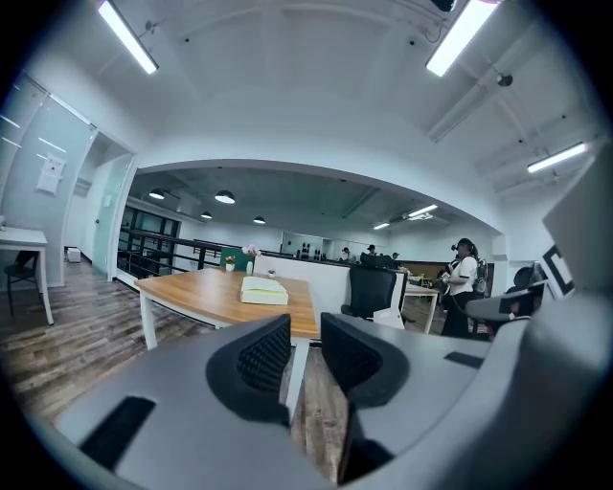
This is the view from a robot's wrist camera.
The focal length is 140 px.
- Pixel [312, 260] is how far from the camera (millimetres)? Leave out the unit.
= 1526
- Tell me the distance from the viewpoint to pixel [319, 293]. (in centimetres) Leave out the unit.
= 150.1
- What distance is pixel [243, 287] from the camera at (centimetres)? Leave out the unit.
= 71.2
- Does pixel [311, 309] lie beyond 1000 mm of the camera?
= Nope
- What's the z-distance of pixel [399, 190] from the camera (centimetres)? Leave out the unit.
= 178.3
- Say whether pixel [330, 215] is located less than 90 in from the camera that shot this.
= Nope
